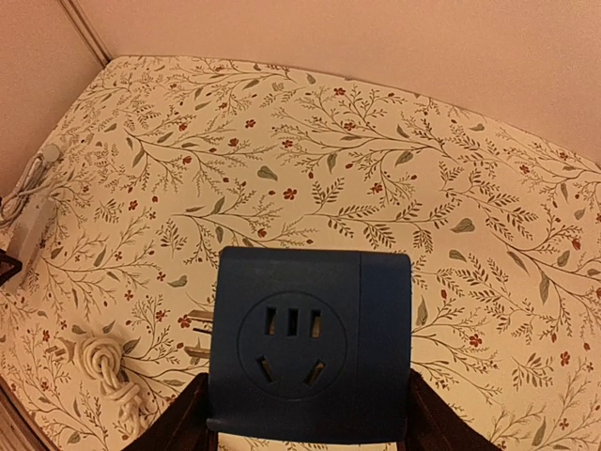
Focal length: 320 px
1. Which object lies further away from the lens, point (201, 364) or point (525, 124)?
point (525, 124)
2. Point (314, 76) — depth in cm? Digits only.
48.8
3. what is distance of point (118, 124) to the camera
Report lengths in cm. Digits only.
51.6
